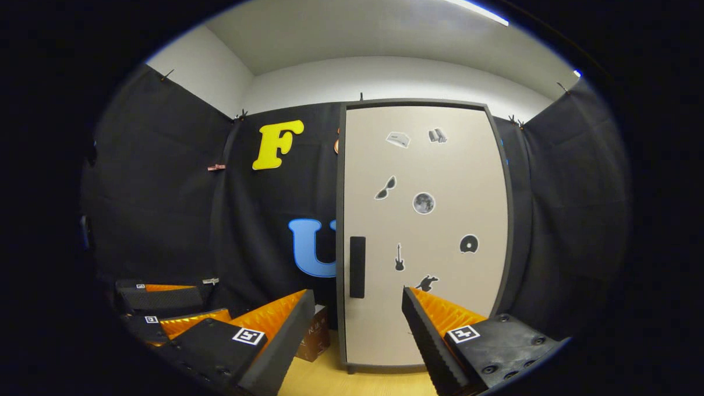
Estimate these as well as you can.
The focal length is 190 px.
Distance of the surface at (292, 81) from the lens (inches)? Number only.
48.1
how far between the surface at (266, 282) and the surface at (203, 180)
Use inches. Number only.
29.7
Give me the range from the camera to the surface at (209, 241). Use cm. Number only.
83.6
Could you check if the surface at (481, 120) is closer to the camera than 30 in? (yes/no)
Yes
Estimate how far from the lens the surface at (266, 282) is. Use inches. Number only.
32.5
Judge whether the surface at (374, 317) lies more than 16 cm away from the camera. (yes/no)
Yes
